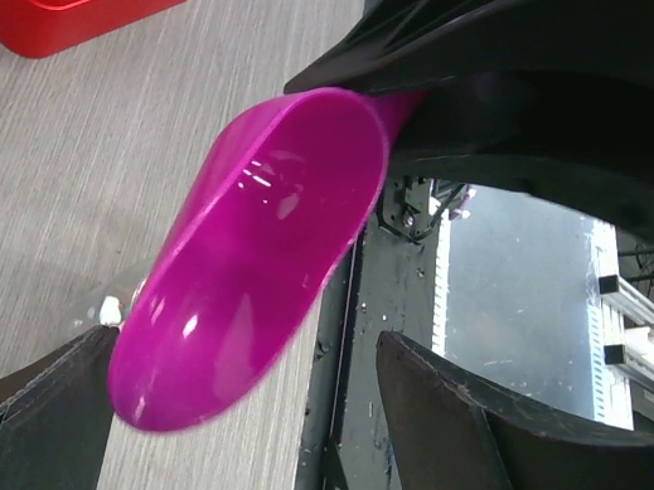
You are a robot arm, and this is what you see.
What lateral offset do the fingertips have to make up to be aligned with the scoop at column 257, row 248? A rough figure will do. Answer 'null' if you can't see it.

3 mm right

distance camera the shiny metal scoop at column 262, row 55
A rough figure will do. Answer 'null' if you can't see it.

null

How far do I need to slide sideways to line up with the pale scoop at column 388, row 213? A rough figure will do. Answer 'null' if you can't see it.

null

